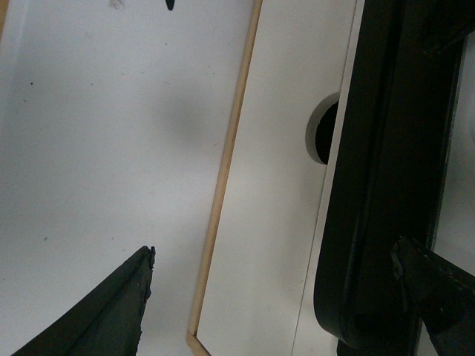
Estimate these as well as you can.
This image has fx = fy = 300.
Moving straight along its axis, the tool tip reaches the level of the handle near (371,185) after 0.3 inches.
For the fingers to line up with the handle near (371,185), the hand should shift 1.4 inches to the right.
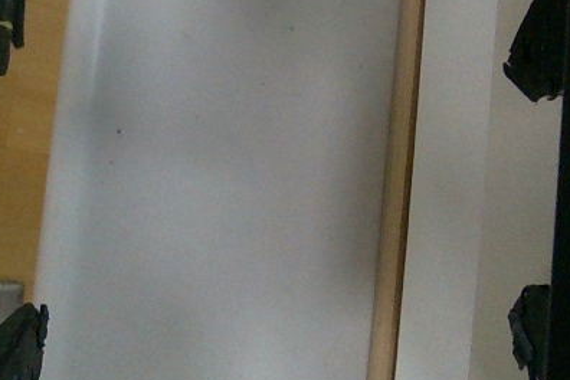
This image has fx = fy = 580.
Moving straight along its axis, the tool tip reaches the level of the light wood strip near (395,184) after 7.3 inches.
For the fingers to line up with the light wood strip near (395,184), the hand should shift 3.6 inches to the right.
